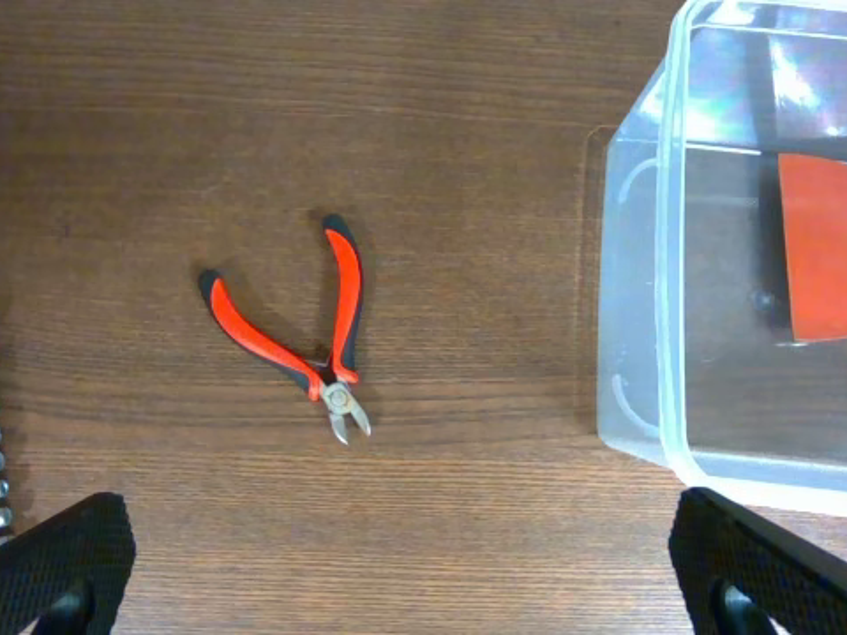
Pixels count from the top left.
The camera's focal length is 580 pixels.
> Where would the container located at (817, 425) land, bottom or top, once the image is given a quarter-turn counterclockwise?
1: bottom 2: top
2
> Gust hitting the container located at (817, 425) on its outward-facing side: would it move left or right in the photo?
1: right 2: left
2
